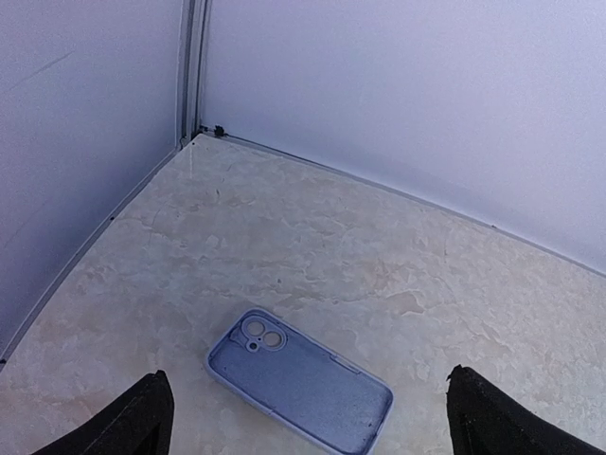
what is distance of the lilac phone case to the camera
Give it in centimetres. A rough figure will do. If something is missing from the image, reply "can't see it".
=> That's 25 centimetres.
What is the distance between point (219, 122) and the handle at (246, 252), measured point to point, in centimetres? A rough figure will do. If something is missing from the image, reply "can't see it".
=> can't see it
